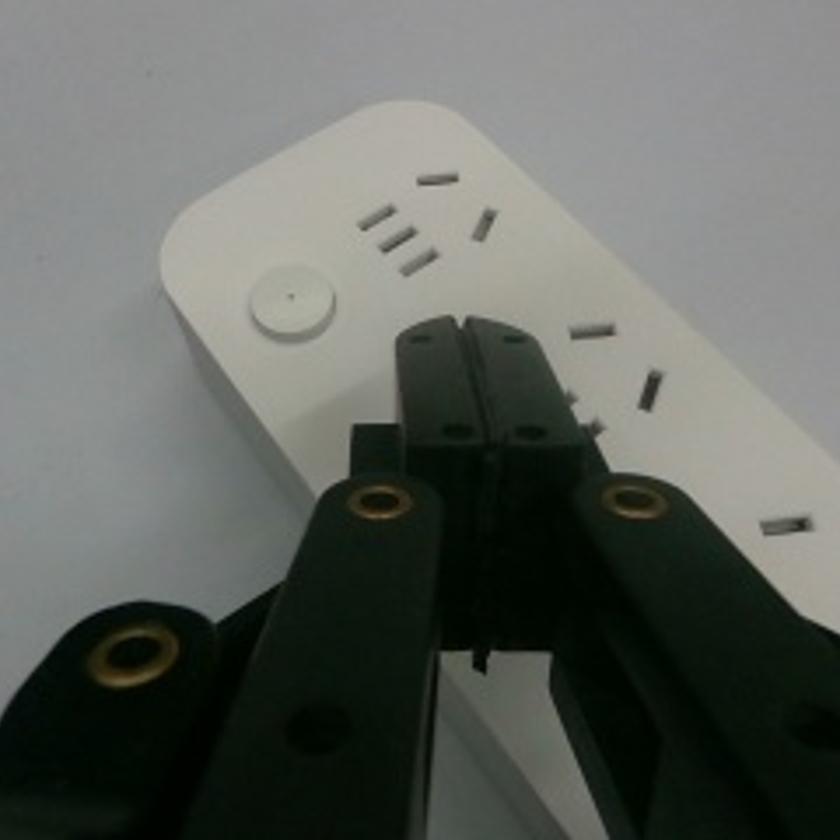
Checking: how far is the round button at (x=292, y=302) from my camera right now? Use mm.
127 millimeters
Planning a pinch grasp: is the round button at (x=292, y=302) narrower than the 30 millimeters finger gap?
yes
